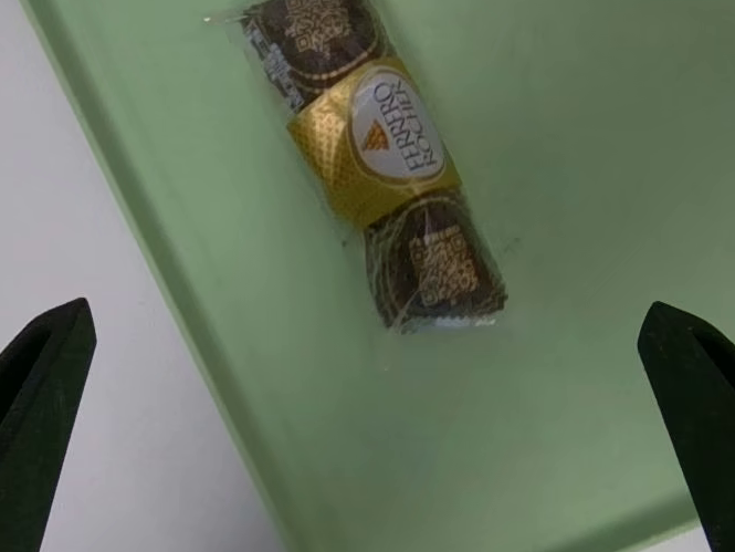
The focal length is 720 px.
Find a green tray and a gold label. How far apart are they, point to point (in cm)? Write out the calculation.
Green tray: at (716, 113), depth ≈ 23.4 cm
Gold label: at (363, 133), depth ≈ 21.4 cm
Offset across the image ≈ 11.9 cm
Depth offset = 23.4 − 21.4 = 2.0 cm
Straight-line distance = √(offset across the image² + depth offset²) = √(11.9² + 2.0²) = 12.1 cm
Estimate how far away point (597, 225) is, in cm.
24.1
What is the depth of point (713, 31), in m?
0.232
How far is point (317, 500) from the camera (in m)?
0.262
